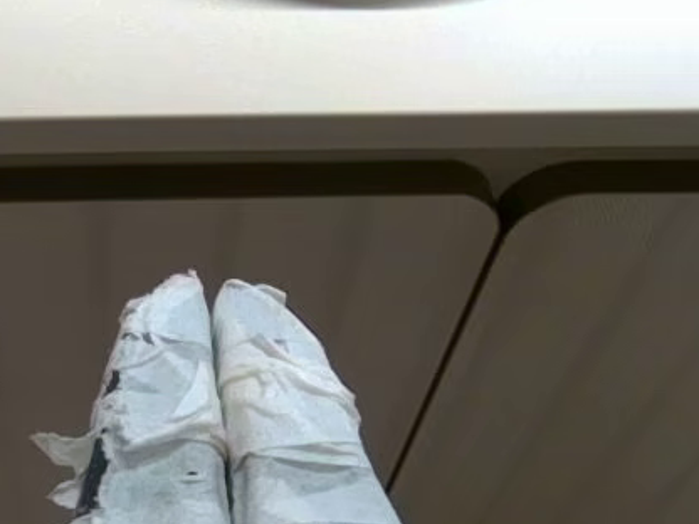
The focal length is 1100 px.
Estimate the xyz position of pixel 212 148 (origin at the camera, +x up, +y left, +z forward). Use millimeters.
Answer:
(37, 46, 363)

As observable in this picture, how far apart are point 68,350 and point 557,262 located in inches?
7.56

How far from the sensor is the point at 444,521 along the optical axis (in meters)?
0.610

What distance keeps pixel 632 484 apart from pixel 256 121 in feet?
1.111

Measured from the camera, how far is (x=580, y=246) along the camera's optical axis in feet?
1.412

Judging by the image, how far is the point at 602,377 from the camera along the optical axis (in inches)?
19.99

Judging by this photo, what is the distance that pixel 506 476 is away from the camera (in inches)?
22.56

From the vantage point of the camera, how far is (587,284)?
1.478 feet

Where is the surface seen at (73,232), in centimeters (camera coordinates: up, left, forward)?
(1.1, 9.8, 38.1)

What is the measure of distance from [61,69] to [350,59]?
3.74 inches

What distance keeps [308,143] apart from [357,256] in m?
0.062

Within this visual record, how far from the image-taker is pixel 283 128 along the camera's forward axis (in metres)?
0.362

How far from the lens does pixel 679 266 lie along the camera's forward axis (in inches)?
17.67

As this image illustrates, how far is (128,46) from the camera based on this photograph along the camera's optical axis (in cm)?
36.6

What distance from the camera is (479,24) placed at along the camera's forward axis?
39.7 centimetres

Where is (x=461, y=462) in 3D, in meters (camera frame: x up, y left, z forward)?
(-0.100, -0.053, 0.557)
